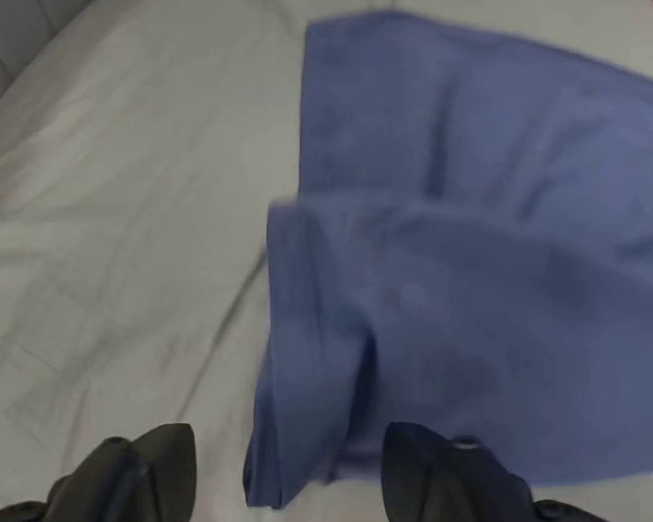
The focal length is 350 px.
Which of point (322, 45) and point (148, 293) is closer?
point (148, 293)

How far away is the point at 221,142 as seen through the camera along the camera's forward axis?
215 millimetres

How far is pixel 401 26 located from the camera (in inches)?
10.89

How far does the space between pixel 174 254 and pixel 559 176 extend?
260 millimetres

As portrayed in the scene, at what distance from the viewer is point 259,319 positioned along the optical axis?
0.521ft

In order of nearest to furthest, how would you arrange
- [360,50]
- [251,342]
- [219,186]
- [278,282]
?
[251,342] < [278,282] < [219,186] < [360,50]

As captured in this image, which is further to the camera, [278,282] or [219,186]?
[219,186]

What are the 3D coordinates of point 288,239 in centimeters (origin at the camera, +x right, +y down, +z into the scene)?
(-2.0, -1.1, 18.4)

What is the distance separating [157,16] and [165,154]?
293 mm

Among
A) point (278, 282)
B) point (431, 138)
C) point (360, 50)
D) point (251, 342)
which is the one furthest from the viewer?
point (360, 50)

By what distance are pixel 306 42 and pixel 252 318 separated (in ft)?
0.79

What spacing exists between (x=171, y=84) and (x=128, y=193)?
0.12m

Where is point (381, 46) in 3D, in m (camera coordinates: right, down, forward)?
(0.050, -0.184, 0.263)

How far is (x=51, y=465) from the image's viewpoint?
0.408ft

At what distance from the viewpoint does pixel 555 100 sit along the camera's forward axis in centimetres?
24.6

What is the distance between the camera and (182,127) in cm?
22.6

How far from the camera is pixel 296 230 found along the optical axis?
0.19 meters

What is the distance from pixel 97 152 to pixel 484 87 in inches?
12.57

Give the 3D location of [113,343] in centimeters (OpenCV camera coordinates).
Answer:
(-11.1, 4.2, 15.6)

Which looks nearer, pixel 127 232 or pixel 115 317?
pixel 115 317

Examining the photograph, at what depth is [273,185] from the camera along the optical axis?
0.20 m

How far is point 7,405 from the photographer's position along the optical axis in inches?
5.42

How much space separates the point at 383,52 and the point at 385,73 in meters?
0.03
